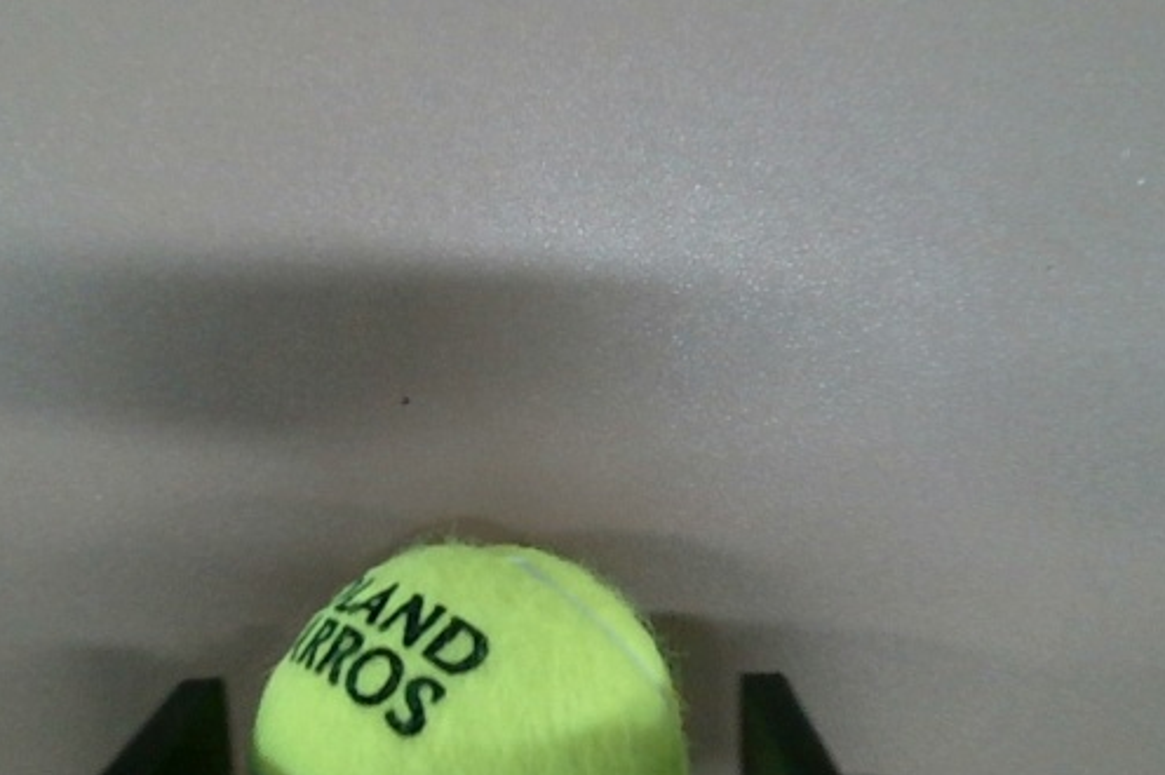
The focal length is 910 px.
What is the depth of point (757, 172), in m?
0.163
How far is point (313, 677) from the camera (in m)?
0.122
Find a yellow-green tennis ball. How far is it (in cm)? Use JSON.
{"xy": [470, 745], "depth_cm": 11.2}
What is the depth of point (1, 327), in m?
0.163
